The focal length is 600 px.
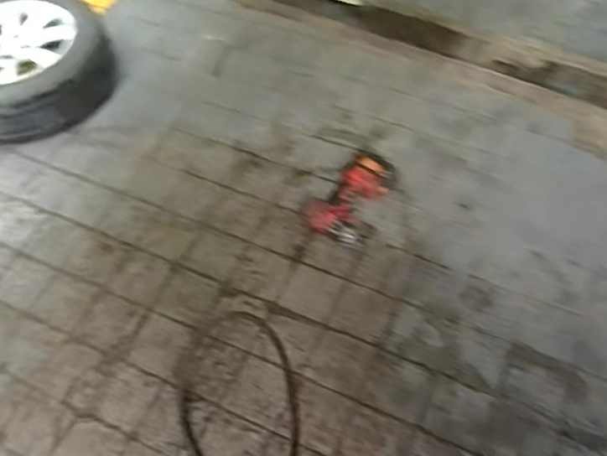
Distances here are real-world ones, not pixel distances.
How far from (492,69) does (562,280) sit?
34.78 inches

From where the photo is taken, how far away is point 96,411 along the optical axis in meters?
1.489

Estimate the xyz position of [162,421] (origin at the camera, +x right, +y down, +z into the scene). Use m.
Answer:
(-0.342, 0.468, 1.454)

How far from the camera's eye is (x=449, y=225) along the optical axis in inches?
67.80

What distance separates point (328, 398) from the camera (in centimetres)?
147.5

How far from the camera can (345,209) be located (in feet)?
5.671

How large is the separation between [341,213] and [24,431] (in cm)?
97.8

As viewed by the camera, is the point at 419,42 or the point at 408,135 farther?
the point at 419,42

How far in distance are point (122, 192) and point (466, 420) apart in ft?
3.940

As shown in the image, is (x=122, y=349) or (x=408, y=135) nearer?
(x=122, y=349)

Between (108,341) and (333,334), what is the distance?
599 mm

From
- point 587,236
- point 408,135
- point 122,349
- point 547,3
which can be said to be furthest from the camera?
point 547,3

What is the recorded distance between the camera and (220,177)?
6.204ft

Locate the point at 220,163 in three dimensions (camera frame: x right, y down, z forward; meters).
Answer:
(-0.264, -0.205, 1.917)

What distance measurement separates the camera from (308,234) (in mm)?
1757

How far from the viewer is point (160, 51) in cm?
216.7

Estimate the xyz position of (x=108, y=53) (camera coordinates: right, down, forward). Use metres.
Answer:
(-0.681, -0.611, 2.098)

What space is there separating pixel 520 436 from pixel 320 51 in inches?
57.12

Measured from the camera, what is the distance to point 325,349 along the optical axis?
1.531 m

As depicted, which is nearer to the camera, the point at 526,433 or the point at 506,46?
the point at 526,433

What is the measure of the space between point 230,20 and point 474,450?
5.590 feet

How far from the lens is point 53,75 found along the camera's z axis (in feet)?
6.409

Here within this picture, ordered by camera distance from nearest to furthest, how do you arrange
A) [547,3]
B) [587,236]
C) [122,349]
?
1. [122,349]
2. [587,236]
3. [547,3]
